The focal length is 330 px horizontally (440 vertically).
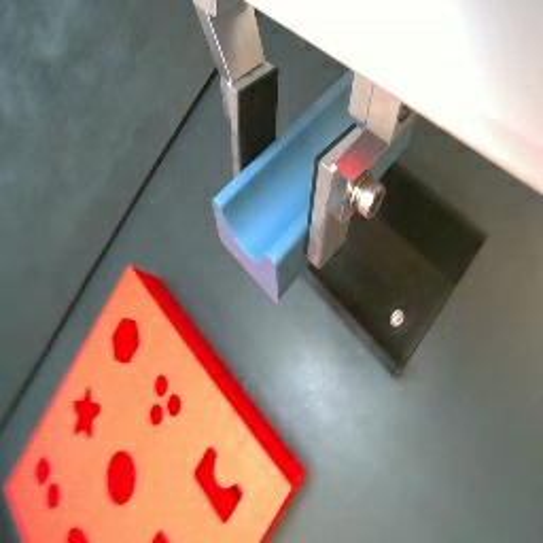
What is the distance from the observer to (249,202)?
0.150m

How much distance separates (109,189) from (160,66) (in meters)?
0.127

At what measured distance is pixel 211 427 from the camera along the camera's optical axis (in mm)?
282

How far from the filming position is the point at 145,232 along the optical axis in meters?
0.411

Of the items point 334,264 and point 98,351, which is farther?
point 98,351

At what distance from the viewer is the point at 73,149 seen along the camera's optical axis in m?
0.385

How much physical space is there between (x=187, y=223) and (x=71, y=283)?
0.170 metres

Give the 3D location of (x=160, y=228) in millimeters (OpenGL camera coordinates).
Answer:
(-128, 42, -404)

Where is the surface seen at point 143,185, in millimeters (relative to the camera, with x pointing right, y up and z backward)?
(-156, 85, -425)

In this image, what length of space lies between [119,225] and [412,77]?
421mm

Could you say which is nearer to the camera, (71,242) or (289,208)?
(289,208)

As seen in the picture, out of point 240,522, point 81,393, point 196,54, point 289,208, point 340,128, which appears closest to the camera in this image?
point 289,208

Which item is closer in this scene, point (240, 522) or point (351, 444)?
point (240, 522)

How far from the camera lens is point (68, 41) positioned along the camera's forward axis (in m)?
0.358

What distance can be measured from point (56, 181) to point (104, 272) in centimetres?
9.7

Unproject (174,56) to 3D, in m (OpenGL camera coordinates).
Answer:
(-0.106, 0.193, -0.389)

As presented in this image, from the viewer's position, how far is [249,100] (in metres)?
0.140

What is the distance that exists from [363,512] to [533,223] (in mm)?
224

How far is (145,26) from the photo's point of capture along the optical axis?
1.225 ft

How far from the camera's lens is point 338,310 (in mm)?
255

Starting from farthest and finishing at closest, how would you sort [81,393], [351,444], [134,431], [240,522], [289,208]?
[81,393] → [134,431] → [351,444] → [240,522] → [289,208]

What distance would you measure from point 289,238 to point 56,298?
0.398 m

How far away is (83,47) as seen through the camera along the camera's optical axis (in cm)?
36.3
